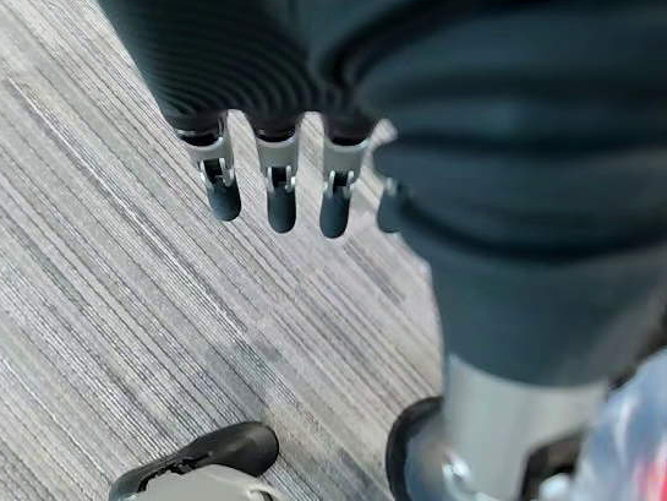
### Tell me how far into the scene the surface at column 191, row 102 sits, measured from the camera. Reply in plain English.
About 10.3 cm.

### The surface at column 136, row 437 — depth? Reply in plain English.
Depth: 40.7 cm.

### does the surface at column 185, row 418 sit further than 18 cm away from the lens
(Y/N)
Y

